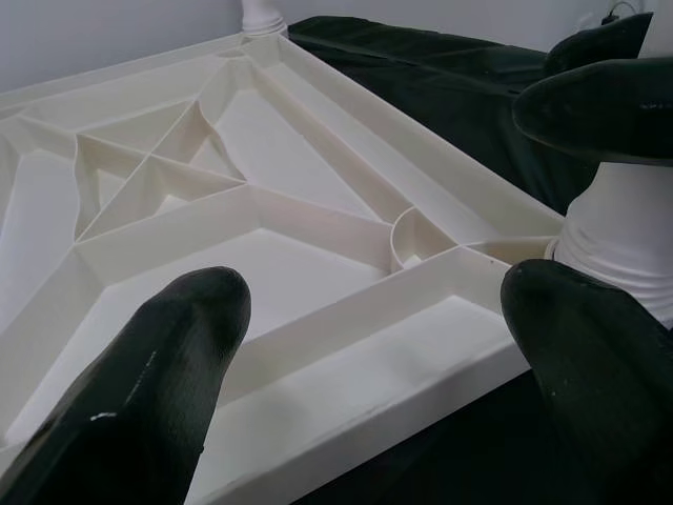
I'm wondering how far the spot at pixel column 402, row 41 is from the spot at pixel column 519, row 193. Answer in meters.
0.318 m
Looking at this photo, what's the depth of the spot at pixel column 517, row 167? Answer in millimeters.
267 mm
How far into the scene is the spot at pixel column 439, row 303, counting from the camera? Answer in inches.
6.5 in
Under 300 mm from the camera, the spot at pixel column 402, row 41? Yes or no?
no
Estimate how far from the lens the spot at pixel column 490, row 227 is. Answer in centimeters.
19.8 cm
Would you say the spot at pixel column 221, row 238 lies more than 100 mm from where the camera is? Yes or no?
yes
